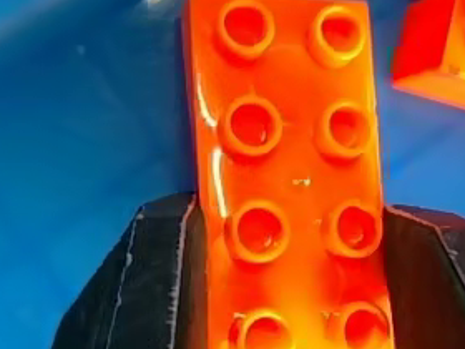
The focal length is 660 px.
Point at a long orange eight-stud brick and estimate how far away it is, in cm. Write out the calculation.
Position in the image: (293, 230)
Endpoints: (197, 190), (381, 185)
Apparent span = sqrt((381 - 197)^2 + (190 - 185)^2) = 184 px
True span ≈ 3.2 cm
Distance from the camera = focal length * true span / apparent span = 660 * 3.2 / 184 = 11.5 cm
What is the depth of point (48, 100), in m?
0.111
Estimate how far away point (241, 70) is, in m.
0.111
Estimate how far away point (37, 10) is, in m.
0.110
